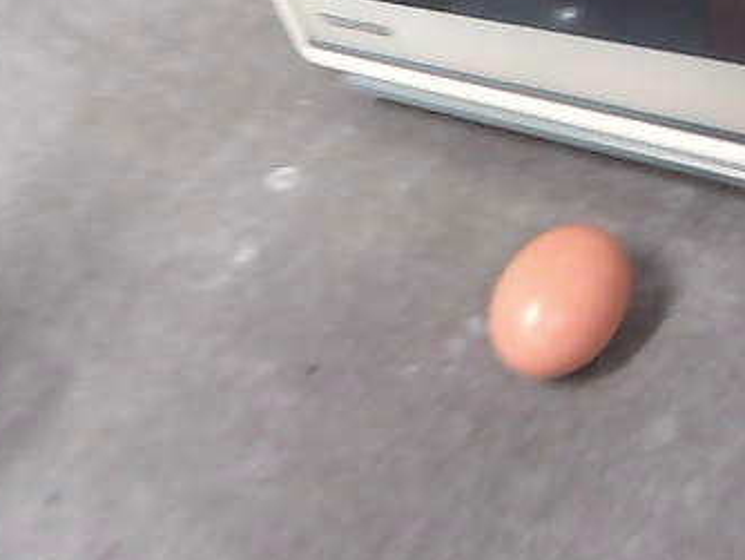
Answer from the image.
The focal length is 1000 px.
The egg less wide than 10 cm?
Answer:
Yep
please estimate depth for the egg
Give it in cm.
Answer:
33.9
